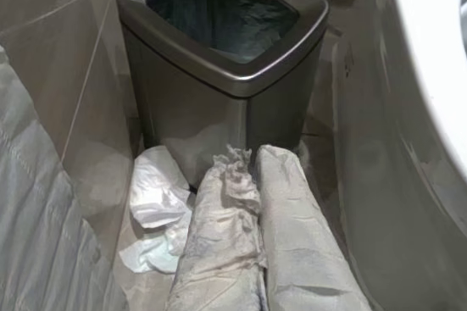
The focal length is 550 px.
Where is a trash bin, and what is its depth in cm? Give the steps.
Pixel: (220, 17)
Endpoints: (131, 74), (322, 36)
Apparent span = √((322 − 131)² + (74 − 36)²) = 195 px
Real span ≈ 25.6 cm
Distance from the camera = focal length × real span ÷ apparent span = 550 × 25.6 ÷ 195 = 72.2 cm
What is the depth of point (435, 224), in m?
0.45
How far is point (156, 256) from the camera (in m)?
0.84
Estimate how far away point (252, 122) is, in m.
0.67
